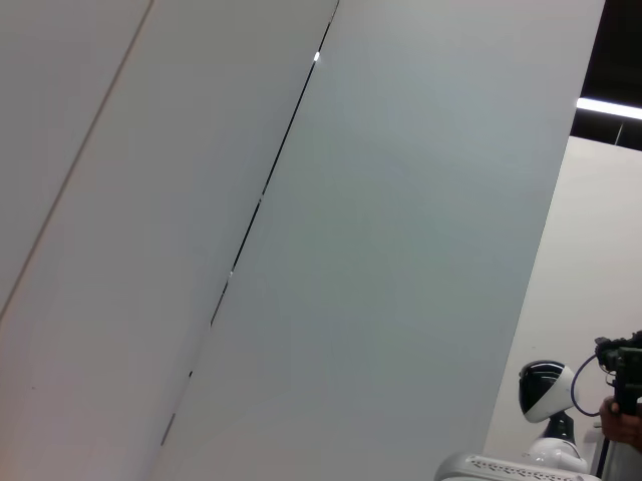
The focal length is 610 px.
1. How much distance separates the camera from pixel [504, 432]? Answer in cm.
224.3 cm
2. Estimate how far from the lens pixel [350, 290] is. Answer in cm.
85.6 cm
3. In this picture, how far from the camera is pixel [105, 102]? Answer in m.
0.524 m
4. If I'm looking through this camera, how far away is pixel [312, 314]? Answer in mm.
853 mm
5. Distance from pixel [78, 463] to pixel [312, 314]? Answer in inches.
13.6 in
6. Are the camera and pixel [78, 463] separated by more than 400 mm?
yes
